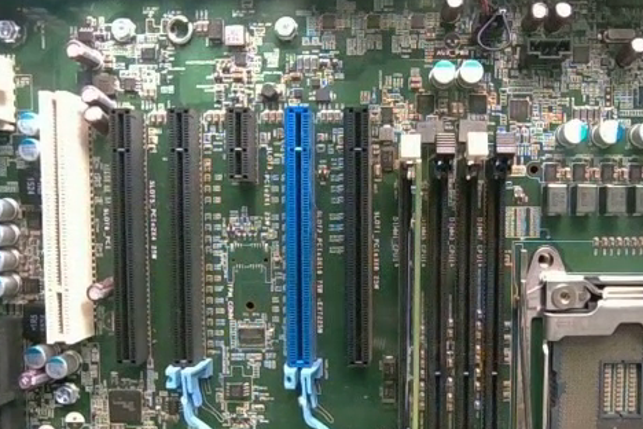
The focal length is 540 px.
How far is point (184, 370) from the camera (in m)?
0.189
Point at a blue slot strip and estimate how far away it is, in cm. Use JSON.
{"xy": [300, 239], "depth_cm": 19.3}
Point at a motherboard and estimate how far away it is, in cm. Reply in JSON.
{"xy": [252, 250], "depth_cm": 20.0}
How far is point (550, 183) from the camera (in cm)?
19.8
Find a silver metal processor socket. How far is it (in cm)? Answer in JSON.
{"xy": [621, 384], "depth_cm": 19.9}
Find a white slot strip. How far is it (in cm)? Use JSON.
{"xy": [66, 219], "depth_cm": 18.7}
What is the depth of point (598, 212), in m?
0.195
